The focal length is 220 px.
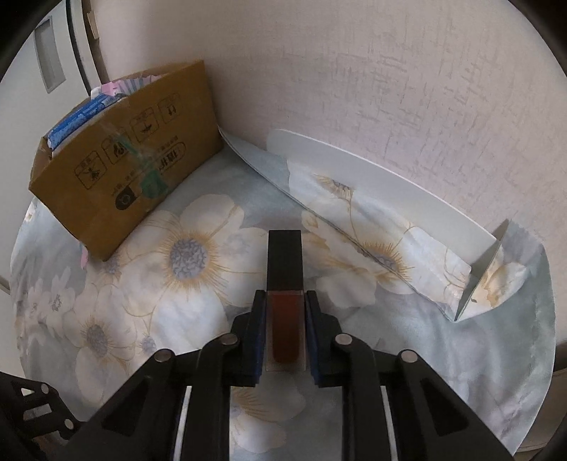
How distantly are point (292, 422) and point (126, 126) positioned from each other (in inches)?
8.44

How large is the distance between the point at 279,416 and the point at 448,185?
16.7cm

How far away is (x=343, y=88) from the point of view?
10.7 centimetres

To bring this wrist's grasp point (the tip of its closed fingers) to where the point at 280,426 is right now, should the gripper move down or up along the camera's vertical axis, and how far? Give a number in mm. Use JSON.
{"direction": "down", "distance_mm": 66}

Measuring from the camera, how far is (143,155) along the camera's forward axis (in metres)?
0.135

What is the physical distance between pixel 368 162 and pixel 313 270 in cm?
8.1

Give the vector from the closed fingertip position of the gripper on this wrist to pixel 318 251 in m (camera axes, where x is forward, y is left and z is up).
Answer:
(0.012, -0.022, 0.028)

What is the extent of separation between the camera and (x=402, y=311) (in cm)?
11.3

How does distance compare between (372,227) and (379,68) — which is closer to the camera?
(379,68)

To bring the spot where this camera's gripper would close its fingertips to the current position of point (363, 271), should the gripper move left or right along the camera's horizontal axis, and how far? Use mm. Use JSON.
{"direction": "right", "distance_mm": 50}

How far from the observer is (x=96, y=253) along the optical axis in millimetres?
131

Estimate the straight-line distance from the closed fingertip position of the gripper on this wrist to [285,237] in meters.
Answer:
0.038

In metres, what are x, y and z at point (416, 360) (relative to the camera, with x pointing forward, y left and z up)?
(0.059, -0.048, -0.044)

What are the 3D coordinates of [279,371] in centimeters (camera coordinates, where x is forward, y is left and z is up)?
(10.4, 0.2, -7.3)

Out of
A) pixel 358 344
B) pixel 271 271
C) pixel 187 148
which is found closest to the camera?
pixel 358 344

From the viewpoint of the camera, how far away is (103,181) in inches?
4.46

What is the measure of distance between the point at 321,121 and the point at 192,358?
156 millimetres

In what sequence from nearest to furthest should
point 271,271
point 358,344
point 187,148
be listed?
point 358,344 < point 271,271 < point 187,148

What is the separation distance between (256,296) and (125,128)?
145 millimetres

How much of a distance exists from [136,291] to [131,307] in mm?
13

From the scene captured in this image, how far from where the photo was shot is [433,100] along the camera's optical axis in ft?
0.251

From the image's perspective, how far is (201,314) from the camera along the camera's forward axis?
123 mm

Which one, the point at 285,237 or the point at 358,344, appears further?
the point at 285,237

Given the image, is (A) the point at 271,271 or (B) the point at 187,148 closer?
(A) the point at 271,271

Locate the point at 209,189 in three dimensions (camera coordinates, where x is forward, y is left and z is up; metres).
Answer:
(0.178, 0.064, 0.043)

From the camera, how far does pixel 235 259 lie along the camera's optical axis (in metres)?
0.143

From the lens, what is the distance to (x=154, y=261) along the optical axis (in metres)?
0.143
